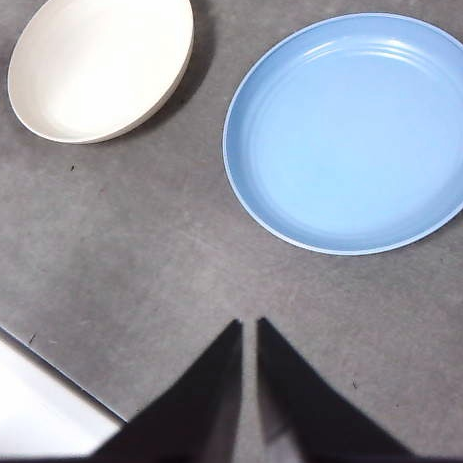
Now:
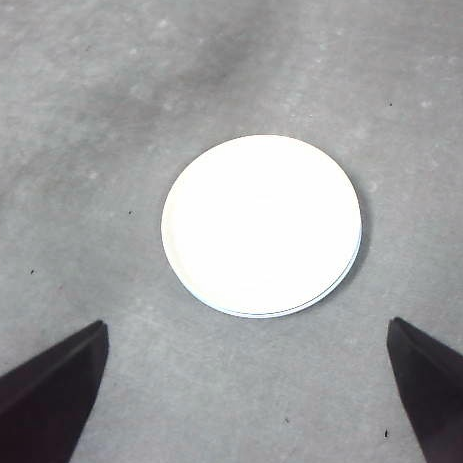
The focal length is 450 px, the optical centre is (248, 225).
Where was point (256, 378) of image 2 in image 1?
[320, 327]
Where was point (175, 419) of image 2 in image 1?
hidden
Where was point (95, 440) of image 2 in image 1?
[131, 369]
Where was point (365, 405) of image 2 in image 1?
[462, 384]
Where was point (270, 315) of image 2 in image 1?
[346, 252]
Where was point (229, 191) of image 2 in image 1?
[309, 78]
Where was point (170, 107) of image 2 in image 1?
out of view
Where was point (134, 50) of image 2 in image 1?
out of view
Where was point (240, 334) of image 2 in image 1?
[305, 270]
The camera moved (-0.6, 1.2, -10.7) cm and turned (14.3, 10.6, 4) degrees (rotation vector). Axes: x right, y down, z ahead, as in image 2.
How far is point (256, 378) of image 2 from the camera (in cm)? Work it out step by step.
Same point in image 1: (320, 327)
Lens distortion: small
With the camera's turn undone = (320, 327) rotated by (-14.3, -10.6, -4) degrees = (250, 450)
Disparity in y = 450 - 378 = 72 px
Pixels from centre = 450 - 225 = 225 px
Depth = (focal length * move down - pixels from centre * move ahead) / disparity = (450 * 1.2 - 225 * (-10.7)) / 72 = (540 - (-2407.5)) / 72 = 2947.5 / 72 = 40.9 cm
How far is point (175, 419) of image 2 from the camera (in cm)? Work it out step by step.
Same point in image 1: hidden, so can't triangulate
Depth by eye ≈ 39.8 cm
